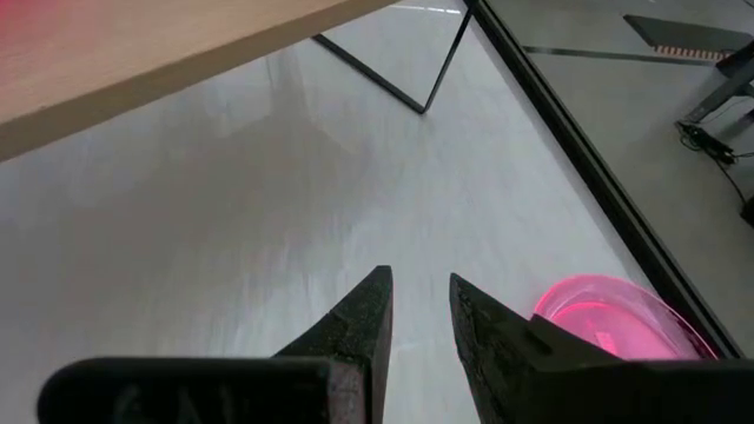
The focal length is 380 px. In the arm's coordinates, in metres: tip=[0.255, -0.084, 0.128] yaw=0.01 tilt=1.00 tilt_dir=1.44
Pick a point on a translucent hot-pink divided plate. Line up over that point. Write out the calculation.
Translucent hot-pink divided plate: at (597, 306)
Spot straight below the gripper: (346, 382)
Offset right in the picture ~ 0.184 m
Offset up in the picture ~ 0.059 m
Picture right, in the arm's axes = (cos(yaw), sin(yaw)) = (cos(0.01), sin(0.01)) = (1.000, 0.010)
Picture up, in the arm's axes = (-sin(yaw), cos(yaw)) = (-0.010, 1.000)
Move = offset right * picture right + offset up * picture up = 0.184 * (1.000, 0.010) + 0.059 * (-0.010, 1.000) = (0.183, 0.061) m
Target = tip + move = (0.255, -0.084) + (0.183, 0.061) = (0.438, -0.023) m
Length of the move = sqrt(0.183**2 + 0.061**2) = 0.193 m
Lined up to begin with (within 0.02 m)? 0.193 >= 0.02, so no
